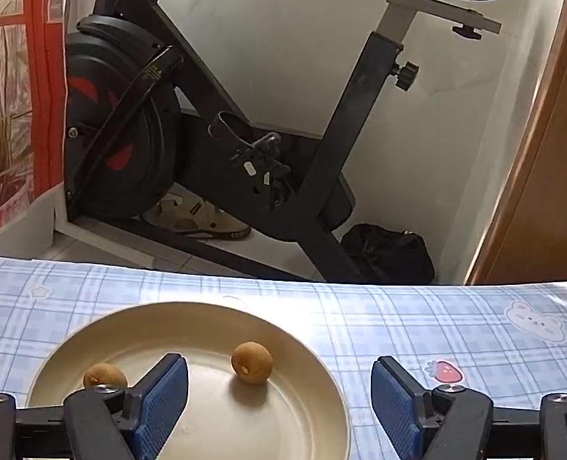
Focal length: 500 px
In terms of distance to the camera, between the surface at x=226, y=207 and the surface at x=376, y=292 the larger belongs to the surface at x=226, y=207.
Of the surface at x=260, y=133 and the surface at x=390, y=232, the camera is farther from the surface at x=390, y=232.
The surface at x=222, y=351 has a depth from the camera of 0.347 metres.
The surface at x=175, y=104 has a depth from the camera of 1.043 metres.
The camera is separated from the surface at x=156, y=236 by 1.255 metres.
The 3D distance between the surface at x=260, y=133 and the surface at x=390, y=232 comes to 0.528 metres.
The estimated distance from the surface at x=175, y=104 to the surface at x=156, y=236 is 0.368 metres.
